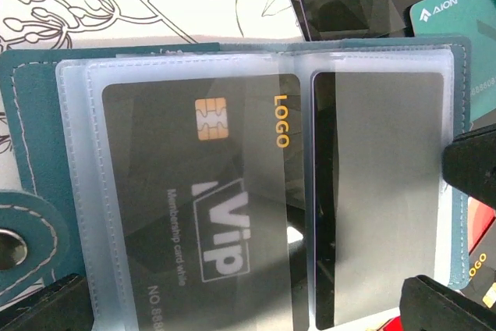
Question: Suppose the wallet stays put and the black VIP card at pixel (x=204, y=133) is blown toward it. Would the black VIP card at pixel (x=204, y=133) drift to the right in the photo?
Answer: No

Question: If someone at the camera is told to take the rightmost of the two, which do they pick, the wallet or the black VIP card at pixel (x=204, y=133)?
Answer: The black VIP card

Question: After rotating the image 180 degrees, would the wallet be shown lower than the black VIP card at pixel (x=204, y=133)?
Answer: No

Question: After rotating the image 180 degrees, would the black VIP card at pixel (x=204, y=133) be shown higher than the wallet?
Answer: No

